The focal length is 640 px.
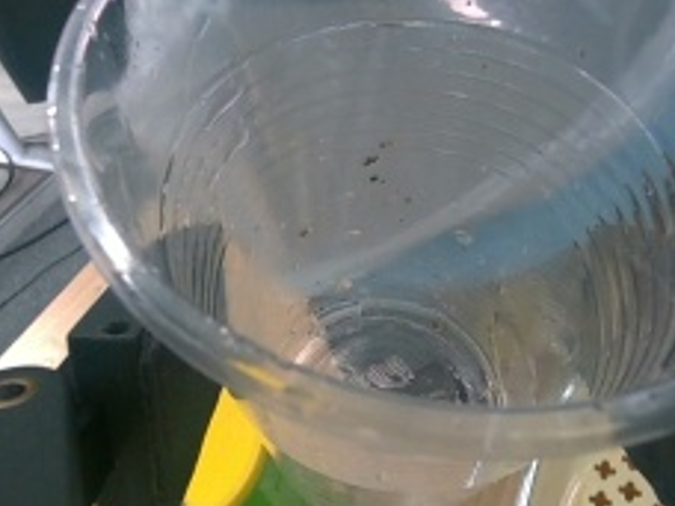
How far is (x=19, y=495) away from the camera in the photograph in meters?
0.060

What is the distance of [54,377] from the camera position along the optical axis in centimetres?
7.7

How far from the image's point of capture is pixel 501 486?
0.339 meters

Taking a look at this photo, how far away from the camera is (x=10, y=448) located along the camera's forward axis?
6.6 cm

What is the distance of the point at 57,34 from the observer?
1832mm

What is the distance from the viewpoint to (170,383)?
0.285 ft

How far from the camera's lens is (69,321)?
0.517 meters

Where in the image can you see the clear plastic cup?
[463, 205]

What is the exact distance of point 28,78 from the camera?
6.632ft

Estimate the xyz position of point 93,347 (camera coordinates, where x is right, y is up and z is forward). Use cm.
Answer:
(-3.0, -1.2, 8.1)

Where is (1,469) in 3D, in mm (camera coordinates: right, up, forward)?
(-33, -21, 63)
